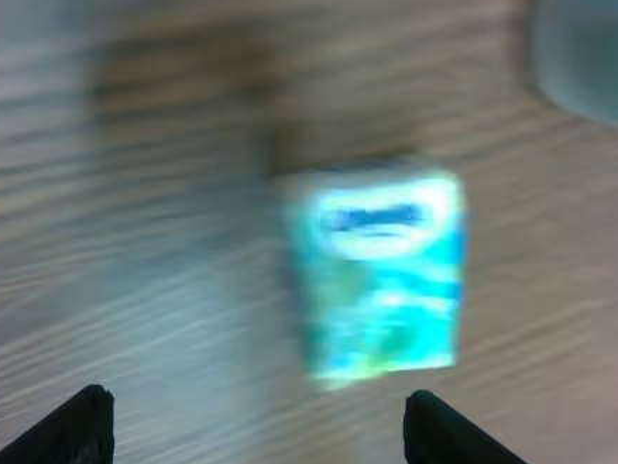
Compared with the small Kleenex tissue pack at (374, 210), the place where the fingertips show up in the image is lower.
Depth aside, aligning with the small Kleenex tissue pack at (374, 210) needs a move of 1.3 inches to the right and 0.8 inches up.
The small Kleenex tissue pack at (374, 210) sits 5.8 inches from the camera.
